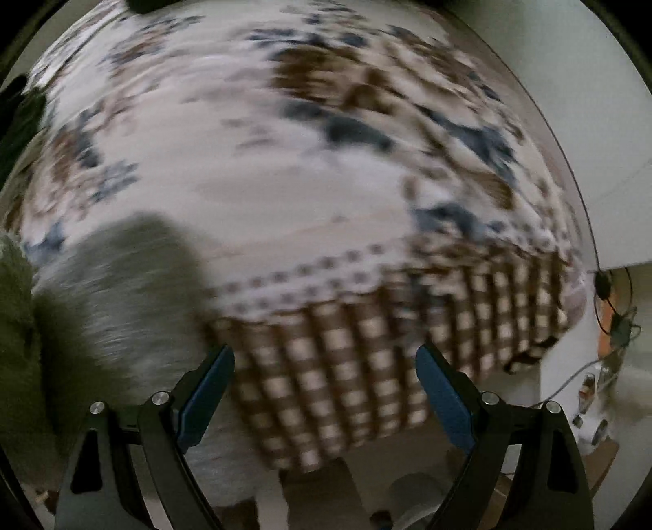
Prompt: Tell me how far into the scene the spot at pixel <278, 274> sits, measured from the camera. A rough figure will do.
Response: About 19 cm

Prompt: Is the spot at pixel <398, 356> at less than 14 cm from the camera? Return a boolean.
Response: False

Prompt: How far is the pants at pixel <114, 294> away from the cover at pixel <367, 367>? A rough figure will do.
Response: About 24 cm

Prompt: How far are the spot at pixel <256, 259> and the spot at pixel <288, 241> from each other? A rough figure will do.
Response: About 3 cm

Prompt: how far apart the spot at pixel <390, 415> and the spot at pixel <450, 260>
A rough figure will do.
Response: About 15 cm

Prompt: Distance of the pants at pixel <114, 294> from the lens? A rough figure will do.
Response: About 18 cm

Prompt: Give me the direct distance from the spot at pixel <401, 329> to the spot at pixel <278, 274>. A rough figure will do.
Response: About 11 cm

